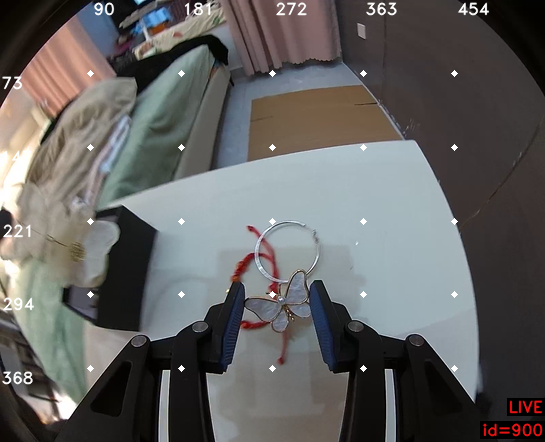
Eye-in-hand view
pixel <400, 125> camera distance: 697 mm
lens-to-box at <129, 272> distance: 164 mm
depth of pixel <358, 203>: 165 mm
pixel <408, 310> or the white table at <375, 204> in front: pixel <408, 310>
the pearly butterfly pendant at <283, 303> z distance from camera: 145 mm
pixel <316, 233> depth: 165 mm
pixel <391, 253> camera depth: 142 mm
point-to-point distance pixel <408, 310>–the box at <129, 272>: 240 mm
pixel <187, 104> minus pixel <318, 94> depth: -375 mm
